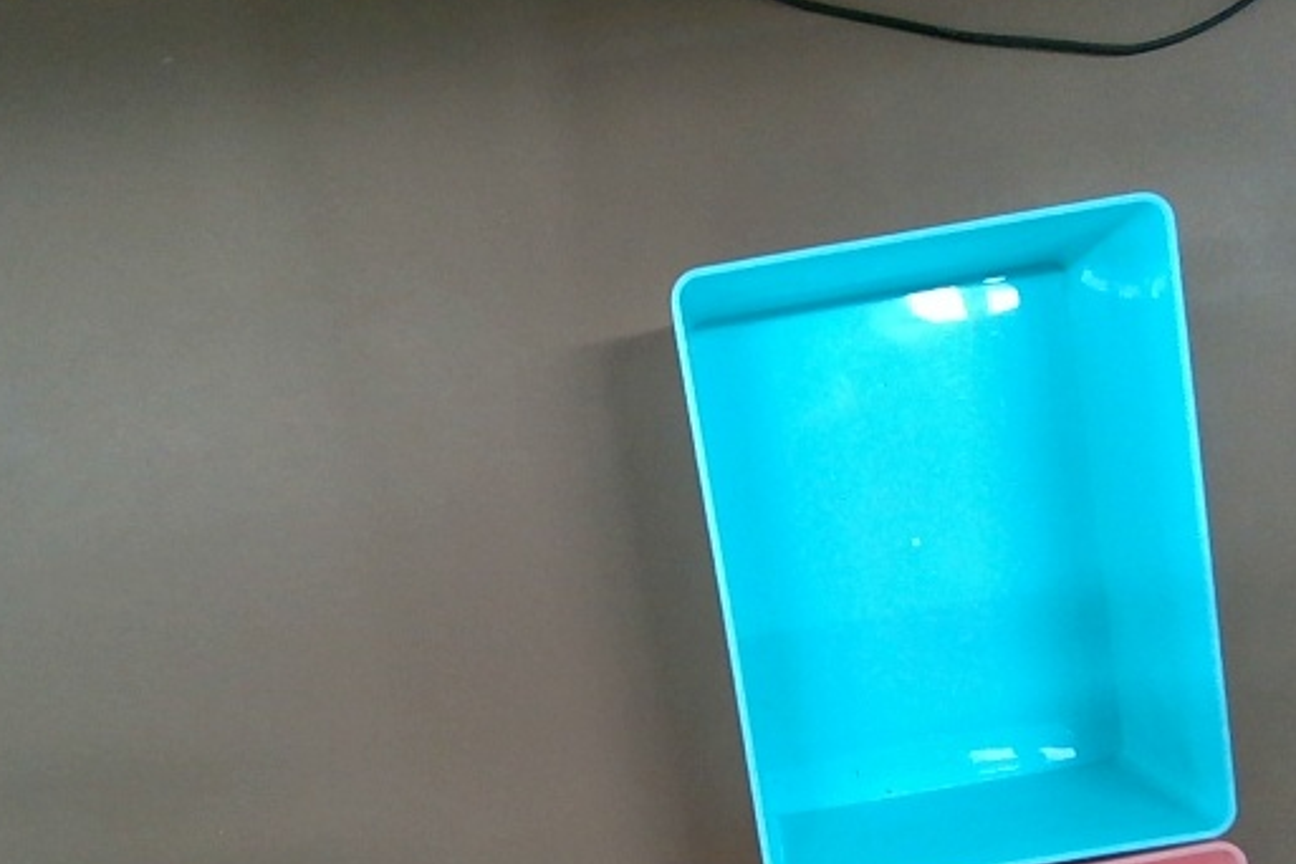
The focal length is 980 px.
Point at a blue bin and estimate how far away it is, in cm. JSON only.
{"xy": [943, 415], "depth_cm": 56.4}
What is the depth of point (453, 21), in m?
0.54
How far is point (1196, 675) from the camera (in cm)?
49.5
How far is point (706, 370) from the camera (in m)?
0.56
